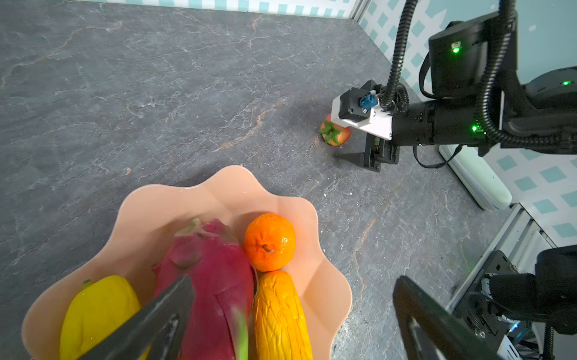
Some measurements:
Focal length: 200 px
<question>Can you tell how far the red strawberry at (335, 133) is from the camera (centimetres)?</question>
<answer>35.6 centimetres</answer>
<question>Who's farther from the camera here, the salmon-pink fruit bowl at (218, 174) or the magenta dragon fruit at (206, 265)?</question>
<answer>the salmon-pink fruit bowl</answer>
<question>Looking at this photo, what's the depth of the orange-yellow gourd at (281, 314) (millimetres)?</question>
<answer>185 millimetres</answer>
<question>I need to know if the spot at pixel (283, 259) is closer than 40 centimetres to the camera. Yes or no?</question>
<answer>yes</answer>
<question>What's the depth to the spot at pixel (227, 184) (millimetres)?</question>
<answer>235 millimetres</answer>
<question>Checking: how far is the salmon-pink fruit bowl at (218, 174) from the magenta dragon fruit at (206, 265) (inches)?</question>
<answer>3.8 inches</answer>
